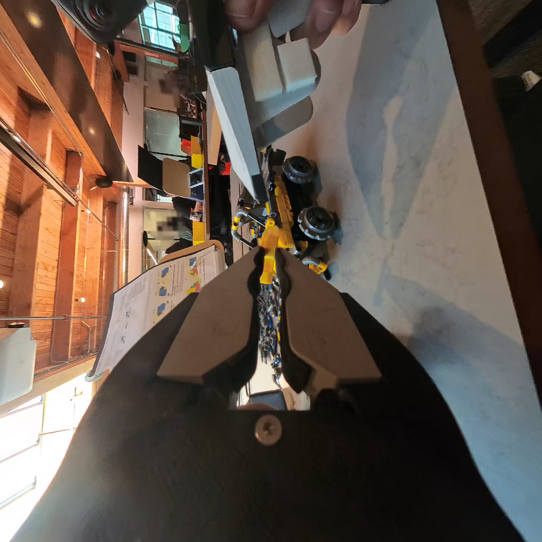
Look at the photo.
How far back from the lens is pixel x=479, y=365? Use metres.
0.12
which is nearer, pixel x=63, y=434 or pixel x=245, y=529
pixel x=245, y=529
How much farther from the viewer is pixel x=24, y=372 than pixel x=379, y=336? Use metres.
2.42
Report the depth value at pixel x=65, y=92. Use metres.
3.88
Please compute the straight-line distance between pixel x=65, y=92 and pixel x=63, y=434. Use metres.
6.80
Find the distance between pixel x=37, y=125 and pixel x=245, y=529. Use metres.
6.30
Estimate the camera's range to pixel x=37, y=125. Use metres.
4.02
